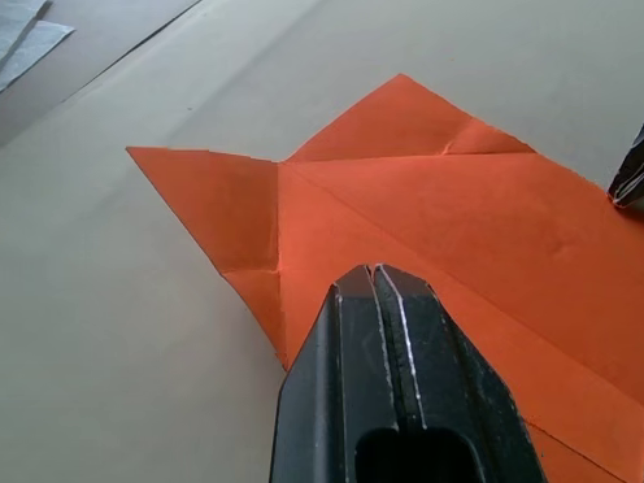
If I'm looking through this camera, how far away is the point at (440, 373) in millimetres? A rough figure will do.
Approximately 62 millimetres.
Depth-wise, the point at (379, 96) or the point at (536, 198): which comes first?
The point at (536, 198).
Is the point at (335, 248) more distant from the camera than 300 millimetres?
No.
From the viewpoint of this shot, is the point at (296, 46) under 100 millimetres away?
No.
